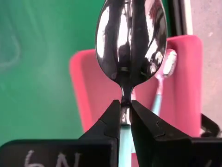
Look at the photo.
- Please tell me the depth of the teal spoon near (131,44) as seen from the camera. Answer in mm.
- 86 mm
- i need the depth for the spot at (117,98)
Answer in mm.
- 283 mm
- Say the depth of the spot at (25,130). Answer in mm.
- 271 mm
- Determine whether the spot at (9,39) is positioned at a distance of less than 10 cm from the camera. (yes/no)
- No
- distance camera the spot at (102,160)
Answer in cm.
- 3.5 cm
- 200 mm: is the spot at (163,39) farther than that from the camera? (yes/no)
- No
